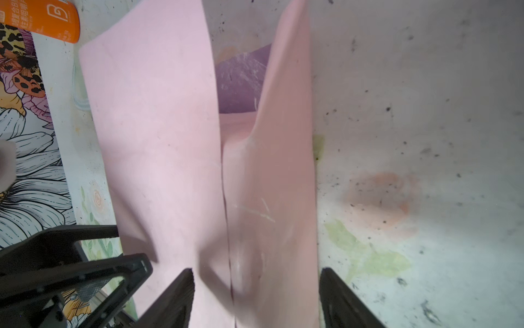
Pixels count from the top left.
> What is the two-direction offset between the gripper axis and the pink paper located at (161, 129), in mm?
Left by 44mm, up by 66mm
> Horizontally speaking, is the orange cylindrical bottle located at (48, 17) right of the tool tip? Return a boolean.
False
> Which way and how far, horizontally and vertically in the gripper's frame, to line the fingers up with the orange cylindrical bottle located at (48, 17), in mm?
Left by 287mm, up by 155mm
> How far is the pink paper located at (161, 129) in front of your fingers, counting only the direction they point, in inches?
About 1.0in
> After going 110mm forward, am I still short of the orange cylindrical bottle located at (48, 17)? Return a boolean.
True
